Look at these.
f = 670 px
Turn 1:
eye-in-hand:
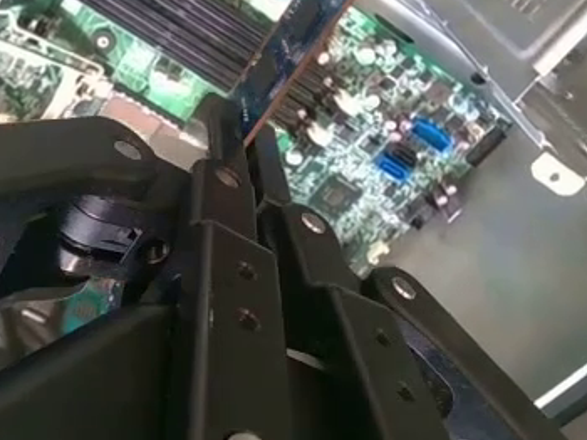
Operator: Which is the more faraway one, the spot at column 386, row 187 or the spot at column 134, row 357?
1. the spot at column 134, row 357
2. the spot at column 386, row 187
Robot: 2.
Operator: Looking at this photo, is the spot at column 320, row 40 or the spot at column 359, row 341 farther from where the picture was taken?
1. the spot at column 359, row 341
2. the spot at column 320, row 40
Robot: 2.
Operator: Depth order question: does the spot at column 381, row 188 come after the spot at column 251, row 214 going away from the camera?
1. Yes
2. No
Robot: 1.
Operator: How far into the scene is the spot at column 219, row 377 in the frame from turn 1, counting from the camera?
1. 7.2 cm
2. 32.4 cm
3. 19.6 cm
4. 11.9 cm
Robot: 1.
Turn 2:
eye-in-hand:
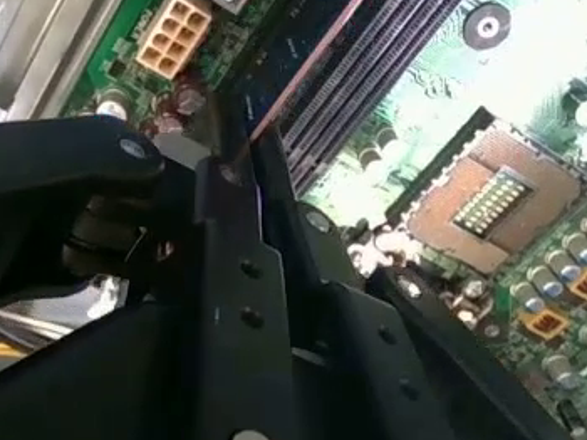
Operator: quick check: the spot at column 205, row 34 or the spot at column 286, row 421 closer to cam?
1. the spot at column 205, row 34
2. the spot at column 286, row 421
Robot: 2.
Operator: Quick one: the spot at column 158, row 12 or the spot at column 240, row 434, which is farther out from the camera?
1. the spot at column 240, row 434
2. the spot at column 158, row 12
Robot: 2.
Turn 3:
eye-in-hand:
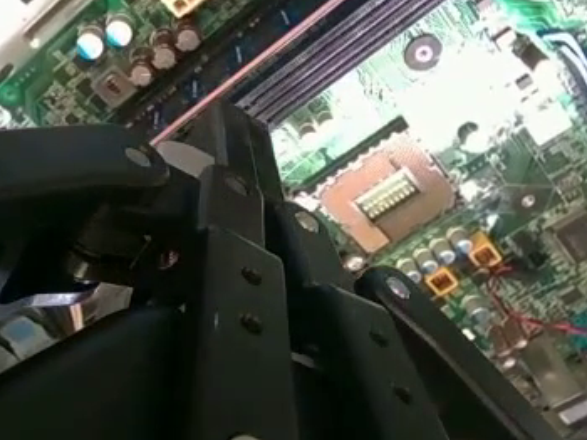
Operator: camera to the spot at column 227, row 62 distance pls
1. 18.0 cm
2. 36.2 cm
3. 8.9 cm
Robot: 1.
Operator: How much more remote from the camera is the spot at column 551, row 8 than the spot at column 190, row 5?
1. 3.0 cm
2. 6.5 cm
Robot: 1.
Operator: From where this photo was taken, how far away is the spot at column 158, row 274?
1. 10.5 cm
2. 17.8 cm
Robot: 1.
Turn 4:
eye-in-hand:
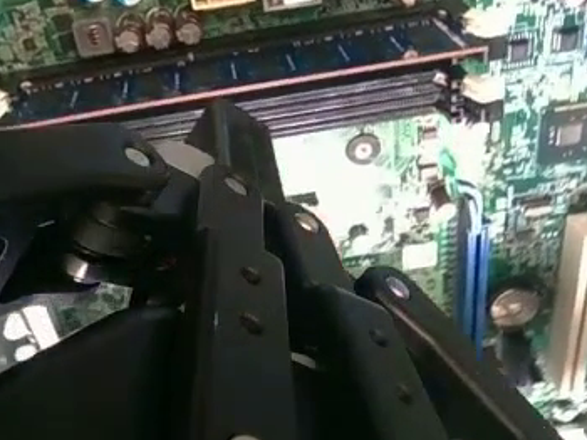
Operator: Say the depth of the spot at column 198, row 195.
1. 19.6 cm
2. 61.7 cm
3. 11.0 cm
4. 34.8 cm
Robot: 3.
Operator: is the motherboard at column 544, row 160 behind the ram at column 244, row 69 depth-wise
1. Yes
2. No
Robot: 1.
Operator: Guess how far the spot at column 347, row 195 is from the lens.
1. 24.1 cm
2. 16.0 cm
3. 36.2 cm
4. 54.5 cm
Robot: 1.
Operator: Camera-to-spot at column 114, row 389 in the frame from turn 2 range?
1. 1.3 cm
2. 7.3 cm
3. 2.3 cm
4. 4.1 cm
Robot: 2.
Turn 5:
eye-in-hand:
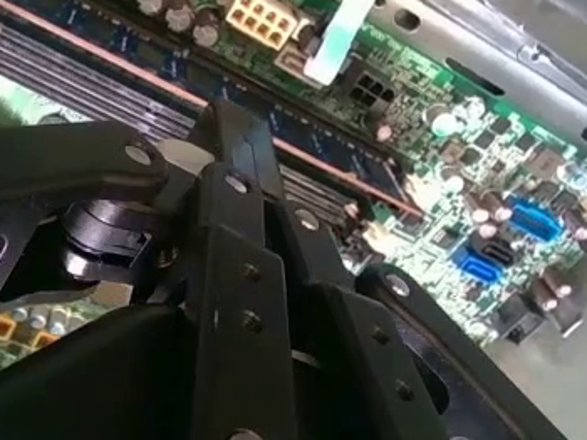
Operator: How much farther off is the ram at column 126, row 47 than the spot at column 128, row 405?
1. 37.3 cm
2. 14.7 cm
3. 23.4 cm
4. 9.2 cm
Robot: 4.
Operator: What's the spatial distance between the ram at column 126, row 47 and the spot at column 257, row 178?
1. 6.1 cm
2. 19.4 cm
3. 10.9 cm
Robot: 1.
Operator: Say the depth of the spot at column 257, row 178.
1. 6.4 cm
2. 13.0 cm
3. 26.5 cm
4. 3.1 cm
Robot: 2.
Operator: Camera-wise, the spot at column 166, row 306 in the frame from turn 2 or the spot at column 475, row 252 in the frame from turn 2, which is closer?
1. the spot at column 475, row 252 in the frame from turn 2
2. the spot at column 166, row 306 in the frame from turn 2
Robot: 2.
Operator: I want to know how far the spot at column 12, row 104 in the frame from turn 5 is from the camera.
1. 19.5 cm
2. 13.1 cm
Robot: 1.
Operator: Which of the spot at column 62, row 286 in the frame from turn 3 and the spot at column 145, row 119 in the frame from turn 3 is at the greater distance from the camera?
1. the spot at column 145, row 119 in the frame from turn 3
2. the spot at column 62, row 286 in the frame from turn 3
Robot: 1.
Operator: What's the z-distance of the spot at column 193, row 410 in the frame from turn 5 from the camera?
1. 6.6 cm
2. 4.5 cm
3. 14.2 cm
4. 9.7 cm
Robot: 1.
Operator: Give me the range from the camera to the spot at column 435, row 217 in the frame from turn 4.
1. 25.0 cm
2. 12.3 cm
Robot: 1.
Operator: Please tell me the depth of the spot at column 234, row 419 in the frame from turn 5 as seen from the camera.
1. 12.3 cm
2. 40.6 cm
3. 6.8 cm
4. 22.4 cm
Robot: 3.
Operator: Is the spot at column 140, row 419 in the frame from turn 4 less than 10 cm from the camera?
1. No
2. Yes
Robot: 2.
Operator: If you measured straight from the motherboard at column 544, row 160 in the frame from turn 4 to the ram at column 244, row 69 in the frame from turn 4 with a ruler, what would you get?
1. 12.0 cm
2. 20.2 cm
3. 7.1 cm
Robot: 1.
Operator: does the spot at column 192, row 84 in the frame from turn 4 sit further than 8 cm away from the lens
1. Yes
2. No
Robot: 1.
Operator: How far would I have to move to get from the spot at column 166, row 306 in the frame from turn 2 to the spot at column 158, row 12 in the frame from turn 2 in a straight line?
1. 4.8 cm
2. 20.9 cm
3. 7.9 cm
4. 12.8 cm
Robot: 3.
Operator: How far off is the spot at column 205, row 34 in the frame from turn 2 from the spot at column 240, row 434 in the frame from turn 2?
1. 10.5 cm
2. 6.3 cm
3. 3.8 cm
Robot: 1.
